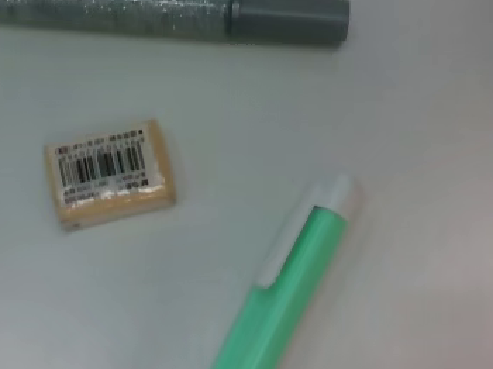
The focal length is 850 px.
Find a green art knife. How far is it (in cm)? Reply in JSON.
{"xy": [269, 327], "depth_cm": 20.3}
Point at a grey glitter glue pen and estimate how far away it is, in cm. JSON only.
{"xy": [150, 7], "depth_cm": 23.8}
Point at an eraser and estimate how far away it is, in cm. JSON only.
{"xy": [110, 173], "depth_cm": 22.0}
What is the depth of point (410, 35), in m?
0.239
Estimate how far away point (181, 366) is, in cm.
21.2
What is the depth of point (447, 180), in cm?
22.4
